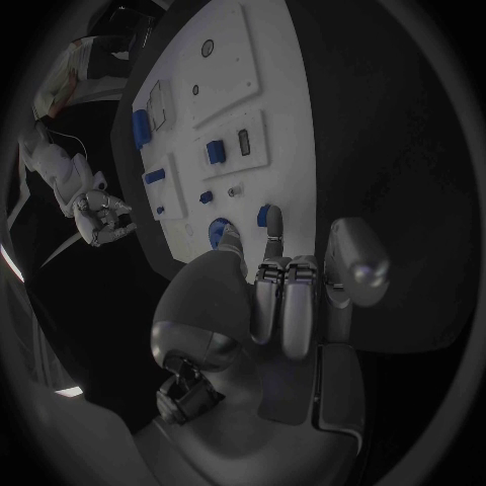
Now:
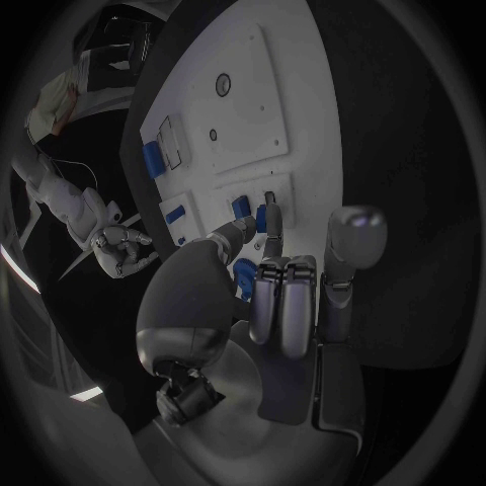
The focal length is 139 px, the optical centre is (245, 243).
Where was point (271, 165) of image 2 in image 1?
[245, 107]
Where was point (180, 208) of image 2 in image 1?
[161, 170]
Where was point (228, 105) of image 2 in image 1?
[210, 62]
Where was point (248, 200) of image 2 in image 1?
[223, 144]
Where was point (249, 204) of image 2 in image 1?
[224, 147]
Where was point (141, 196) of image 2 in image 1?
[126, 176]
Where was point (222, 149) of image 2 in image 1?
[202, 100]
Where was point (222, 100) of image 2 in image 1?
[205, 60]
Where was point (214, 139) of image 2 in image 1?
[196, 93]
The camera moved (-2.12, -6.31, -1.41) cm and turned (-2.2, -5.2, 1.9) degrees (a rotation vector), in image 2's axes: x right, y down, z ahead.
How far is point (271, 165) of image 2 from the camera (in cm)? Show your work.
In image 1: (245, 107)
Lens distortion: too large to triangulate
Depth ≈ 14.0 cm
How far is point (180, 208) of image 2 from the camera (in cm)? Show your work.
In image 1: (161, 170)
Lens distortion: too large to triangulate
Depth ≈ 24.9 cm
